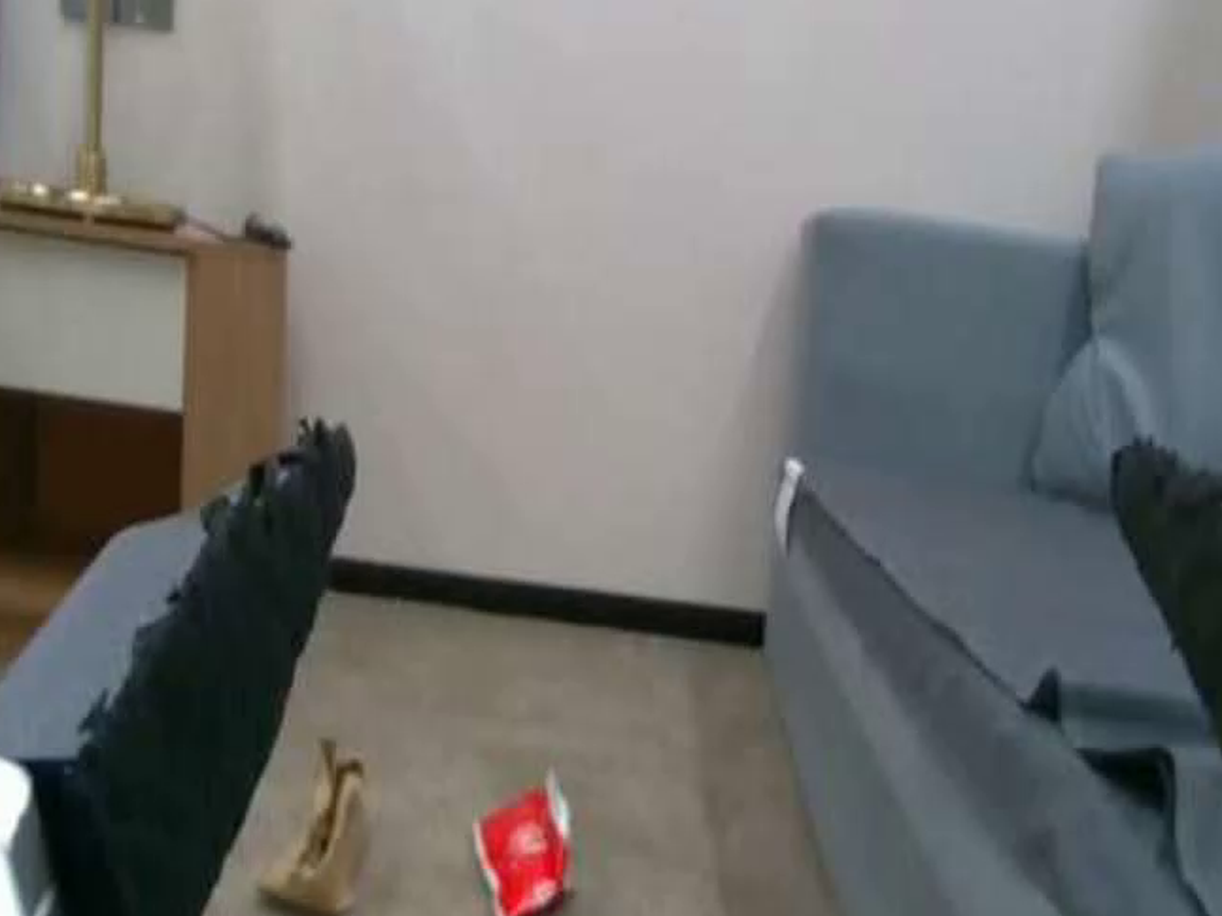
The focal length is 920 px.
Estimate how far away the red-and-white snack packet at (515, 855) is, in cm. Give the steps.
Real span ≈ 9.3 cm
Edges: (481, 865), (566, 841)
Span in pixels = √((566 - 481)² + (865 - 841)²) = 88 px
Distance from the camera = focal length · real span / span in pixels = 920 · 9.3 / 88 = 97.2 cm
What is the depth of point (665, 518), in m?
1.58
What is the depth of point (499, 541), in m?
1.57
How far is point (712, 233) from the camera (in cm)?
152.5
